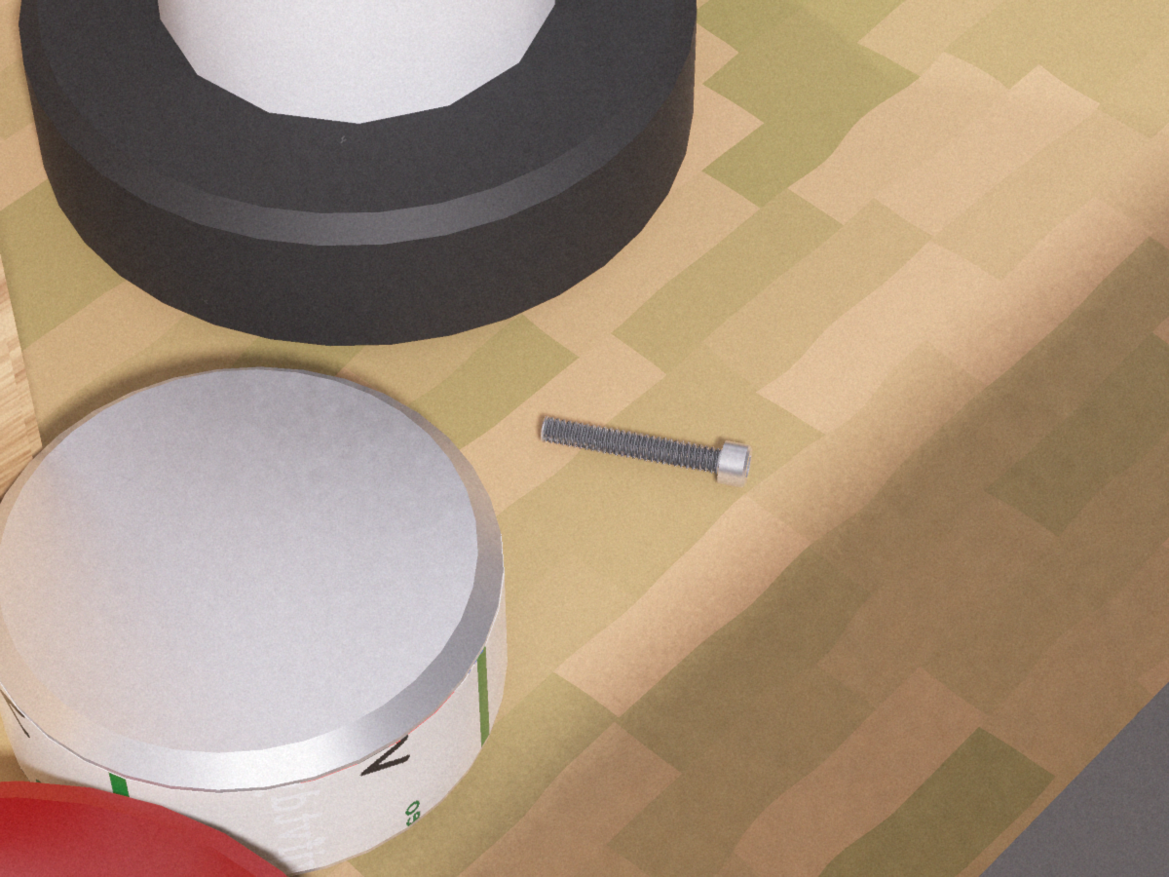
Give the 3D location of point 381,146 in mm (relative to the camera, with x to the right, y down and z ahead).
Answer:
(-36, -52, 552)

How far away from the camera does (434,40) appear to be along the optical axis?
0.546 m

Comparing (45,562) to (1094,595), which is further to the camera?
(1094,595)

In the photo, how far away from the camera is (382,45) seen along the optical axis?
1.781 ft

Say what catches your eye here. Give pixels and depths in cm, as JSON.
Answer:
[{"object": "can", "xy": [254, 610], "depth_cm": 48.7}]

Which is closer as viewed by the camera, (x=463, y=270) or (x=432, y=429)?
(x=432, y=429)

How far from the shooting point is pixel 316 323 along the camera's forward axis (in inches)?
22.00

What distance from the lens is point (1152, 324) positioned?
0.572 meters

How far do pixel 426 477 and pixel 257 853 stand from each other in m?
0.067

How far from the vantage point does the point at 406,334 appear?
1.845ft

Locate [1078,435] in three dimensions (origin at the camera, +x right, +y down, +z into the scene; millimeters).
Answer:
(89, -1, 555)

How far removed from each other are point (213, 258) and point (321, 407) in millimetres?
52

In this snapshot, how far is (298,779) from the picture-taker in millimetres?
472

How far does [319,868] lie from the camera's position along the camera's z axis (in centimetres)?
49.3

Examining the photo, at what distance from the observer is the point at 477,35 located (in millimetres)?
552

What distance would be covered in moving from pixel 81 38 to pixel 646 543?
0.142 metres

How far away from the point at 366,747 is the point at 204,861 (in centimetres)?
3.0
